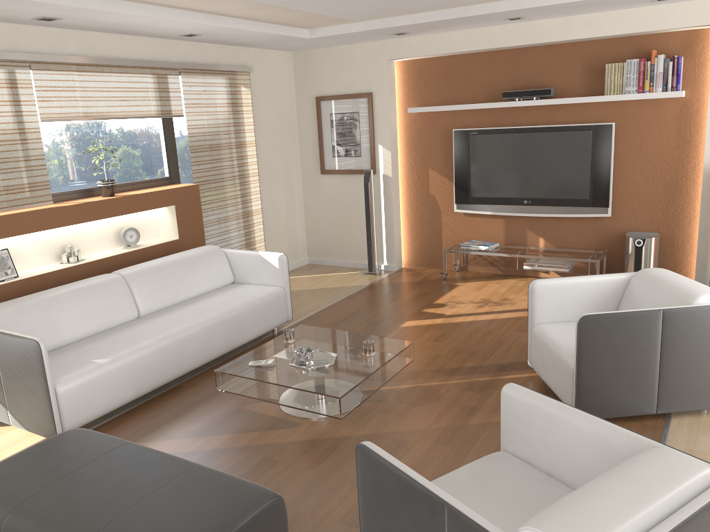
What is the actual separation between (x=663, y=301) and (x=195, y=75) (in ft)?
14.7

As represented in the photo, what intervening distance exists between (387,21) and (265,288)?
265 centimetres

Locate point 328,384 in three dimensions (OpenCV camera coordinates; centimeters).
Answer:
(-14, 66, 342)

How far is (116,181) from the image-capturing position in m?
5.47

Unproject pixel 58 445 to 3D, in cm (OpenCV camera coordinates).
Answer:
(-136, 82, 282)

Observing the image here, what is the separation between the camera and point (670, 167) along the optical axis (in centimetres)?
561

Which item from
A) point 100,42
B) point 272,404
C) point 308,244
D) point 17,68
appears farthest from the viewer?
point 308,244

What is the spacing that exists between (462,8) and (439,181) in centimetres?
202

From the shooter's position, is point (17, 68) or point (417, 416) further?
point (17, 68)

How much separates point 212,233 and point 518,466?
445 cm

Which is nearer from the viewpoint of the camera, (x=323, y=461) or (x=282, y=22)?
(x=323, y=461)

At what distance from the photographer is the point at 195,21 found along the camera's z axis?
474 cm

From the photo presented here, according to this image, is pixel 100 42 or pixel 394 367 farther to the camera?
pixel 100 42

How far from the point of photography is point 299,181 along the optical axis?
7404 mm

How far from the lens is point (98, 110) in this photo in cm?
496

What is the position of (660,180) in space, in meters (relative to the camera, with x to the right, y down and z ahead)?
(2.82, -0.79, 5.67)

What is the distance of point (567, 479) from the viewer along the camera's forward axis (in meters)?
2.27

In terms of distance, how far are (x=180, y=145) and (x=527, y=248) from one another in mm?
3631

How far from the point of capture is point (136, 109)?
5272 millimetres

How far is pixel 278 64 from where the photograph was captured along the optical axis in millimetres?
6894

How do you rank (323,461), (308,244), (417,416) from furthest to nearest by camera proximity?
1. (308,244)
2. (417,416)
3. (323,461)

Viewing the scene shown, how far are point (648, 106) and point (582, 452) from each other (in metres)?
4.41

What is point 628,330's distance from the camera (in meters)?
3.26
